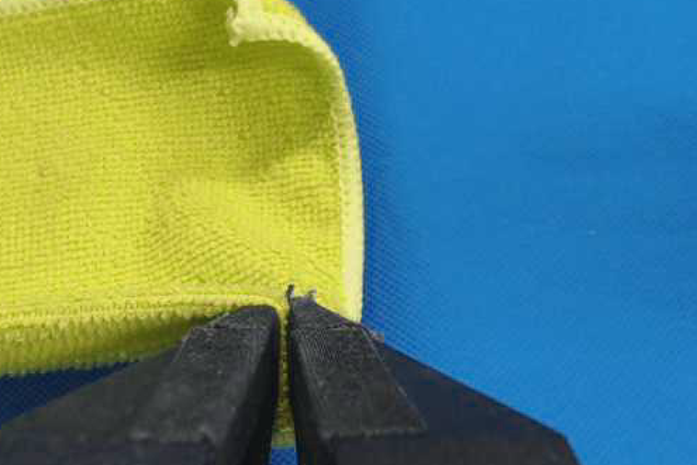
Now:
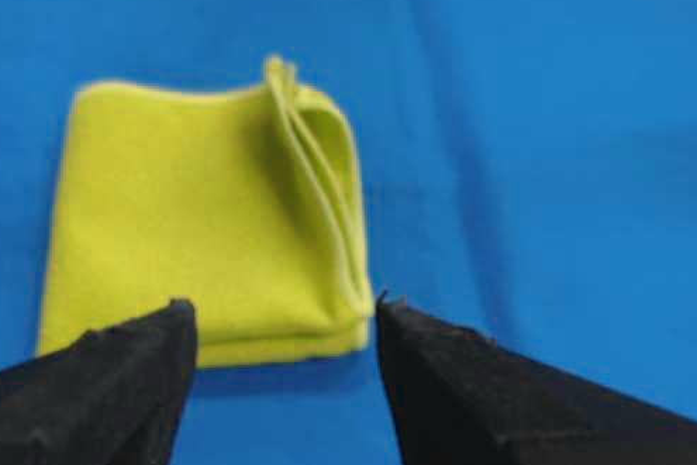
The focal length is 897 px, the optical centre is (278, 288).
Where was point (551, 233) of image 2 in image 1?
[460, 296]
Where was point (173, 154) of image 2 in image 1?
out of view
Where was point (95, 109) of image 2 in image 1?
out of view
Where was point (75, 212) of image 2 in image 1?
out of view
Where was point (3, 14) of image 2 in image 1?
out of view
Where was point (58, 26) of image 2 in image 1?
out of view
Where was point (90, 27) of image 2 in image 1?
out of view
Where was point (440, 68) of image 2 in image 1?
out of view
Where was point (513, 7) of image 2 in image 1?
out of view
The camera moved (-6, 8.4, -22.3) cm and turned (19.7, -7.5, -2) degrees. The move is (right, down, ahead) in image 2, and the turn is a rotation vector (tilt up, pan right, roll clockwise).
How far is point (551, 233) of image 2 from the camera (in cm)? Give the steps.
In image 1: (460, 296)
Lens distortion: small
Without the rotation = (460, 296) rotated by (-19.7, 7.5, 2) degrees = (598, 635)
Parallax in y = 635 - 233 = 402 px
Pixels from centre = 635 - 288 = 347 px
Depth = (focal length · move down - pixels from centre · move ahead) / parallax = (897 · 8.4 - 347 · (-22.3)) / 402 = (7534.8 - (-7738.1)) / 402 = 15272.9 / 402 = 38.0 cm
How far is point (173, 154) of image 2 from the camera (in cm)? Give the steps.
In image 1: out of view, so can't triangulate
Depth by eye ≈ 39.8 cm
